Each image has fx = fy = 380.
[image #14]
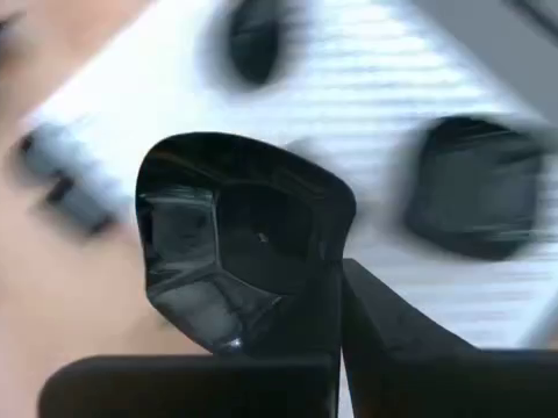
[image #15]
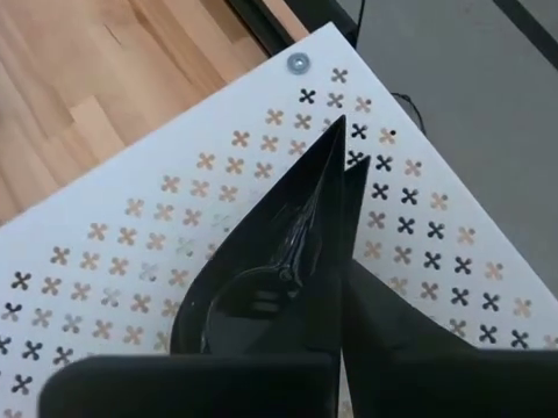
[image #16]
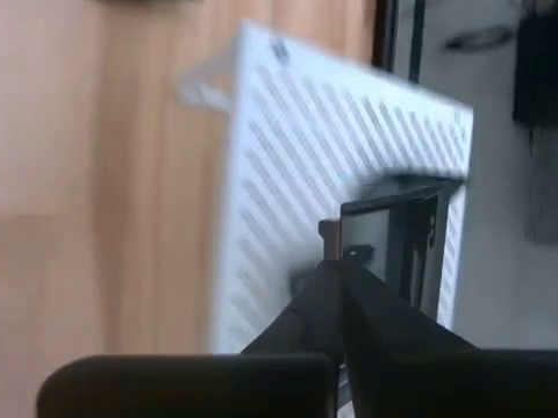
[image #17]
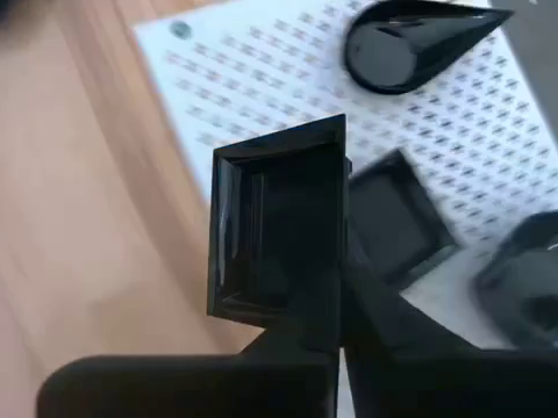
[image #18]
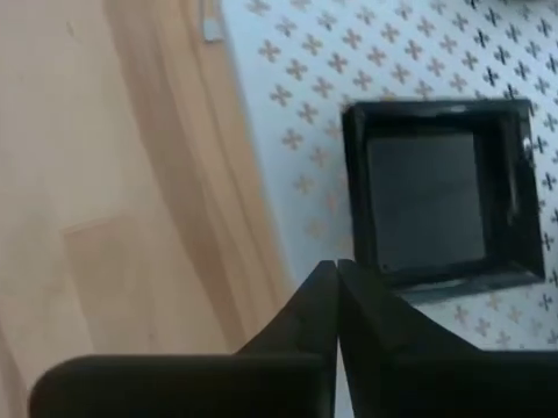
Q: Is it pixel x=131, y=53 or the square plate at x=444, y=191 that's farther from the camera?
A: pixel x=131, y=53
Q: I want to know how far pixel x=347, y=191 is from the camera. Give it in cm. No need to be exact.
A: 14
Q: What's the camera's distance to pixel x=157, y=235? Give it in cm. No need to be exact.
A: 26
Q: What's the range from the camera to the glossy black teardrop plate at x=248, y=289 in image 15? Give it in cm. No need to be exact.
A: 12
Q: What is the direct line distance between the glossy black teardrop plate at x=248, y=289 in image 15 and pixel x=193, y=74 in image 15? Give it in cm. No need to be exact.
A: 24
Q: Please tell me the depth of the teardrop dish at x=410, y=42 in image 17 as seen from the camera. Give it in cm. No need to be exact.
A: 21
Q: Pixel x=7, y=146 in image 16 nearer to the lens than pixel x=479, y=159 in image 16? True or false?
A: True
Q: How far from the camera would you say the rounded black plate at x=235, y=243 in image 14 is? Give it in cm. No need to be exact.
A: 15
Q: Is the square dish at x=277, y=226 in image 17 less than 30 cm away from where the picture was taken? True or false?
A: True
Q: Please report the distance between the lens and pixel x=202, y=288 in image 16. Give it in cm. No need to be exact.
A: 35
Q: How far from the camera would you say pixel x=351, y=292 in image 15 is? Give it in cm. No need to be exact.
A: 8
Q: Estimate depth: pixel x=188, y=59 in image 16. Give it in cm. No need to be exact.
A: 33
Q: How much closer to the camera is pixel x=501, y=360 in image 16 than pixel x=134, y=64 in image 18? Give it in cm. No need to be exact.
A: 23
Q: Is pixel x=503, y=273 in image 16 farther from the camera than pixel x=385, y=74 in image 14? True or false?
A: True
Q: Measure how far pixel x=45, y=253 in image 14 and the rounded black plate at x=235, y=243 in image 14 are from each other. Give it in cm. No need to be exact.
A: 30
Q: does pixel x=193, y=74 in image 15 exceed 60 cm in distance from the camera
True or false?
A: False
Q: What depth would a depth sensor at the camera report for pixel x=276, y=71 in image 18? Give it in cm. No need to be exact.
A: 13
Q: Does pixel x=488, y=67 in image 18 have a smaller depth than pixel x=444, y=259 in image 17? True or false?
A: True
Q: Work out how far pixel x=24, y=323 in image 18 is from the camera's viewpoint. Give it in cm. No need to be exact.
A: 25
